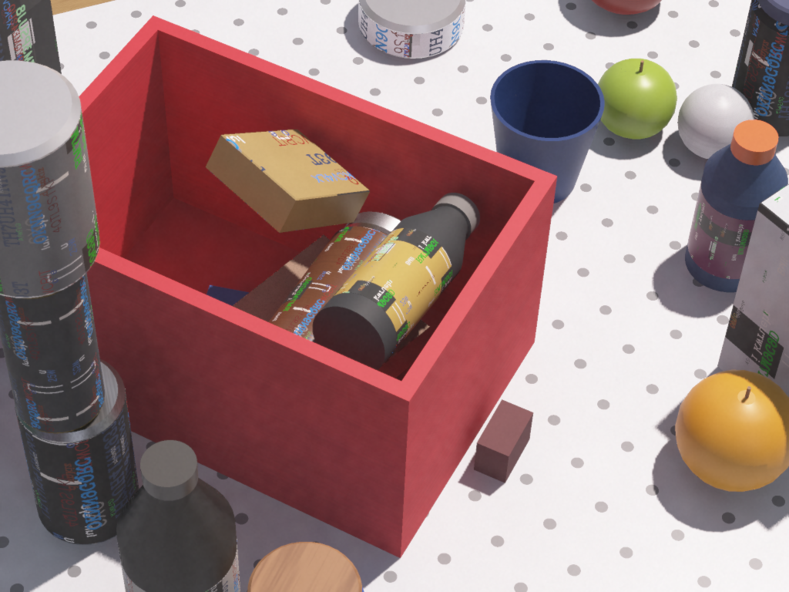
Prompt: What's the depth of the bottle at (732, 204) in this frame? Reply in plain English.
Response: About 4.2 ft from the camera.

Prompt: What distance is the box at (287, 179) from the camera at? Reply in plain English.
Response: Close to 3.9 ft.

Prompt: which one closer to camera, the block at (503, 441) or the can at (53, 358)? Reply in plain English.
Response: It's the can.

